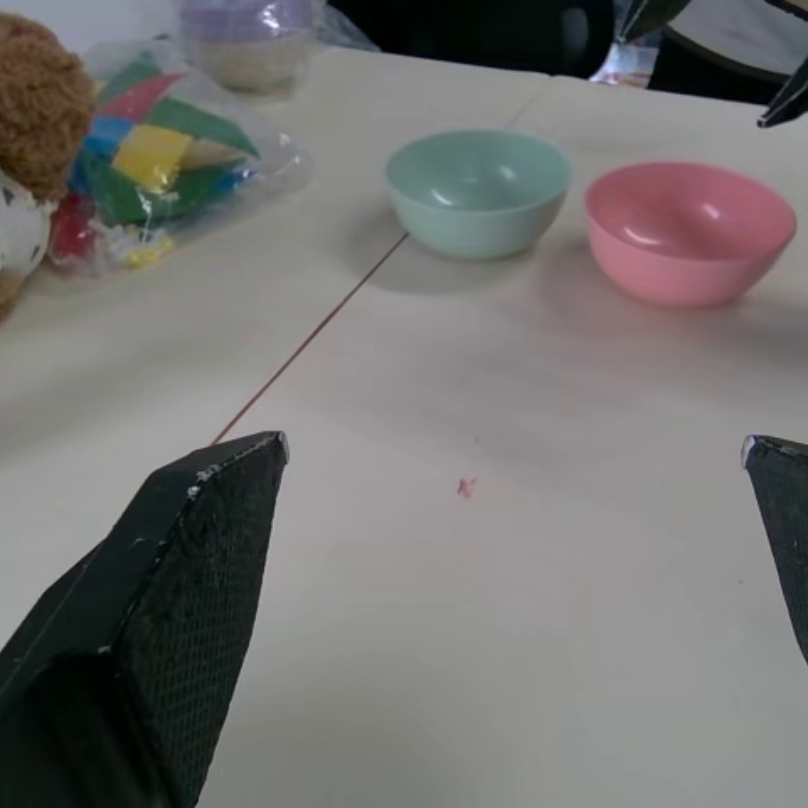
Estimate the green bowl at (477, 189)'s real width, not how big it looks in the image. Tell me briefly.
For the green bowl at (477, 189), the width is 4.2 inches.

please estimate depth for the pink bowl at (691, 228)
Tell me briefly.
From the viewpoint of this photo, the pink bowl at (691, 228) is 17.2 inches away.

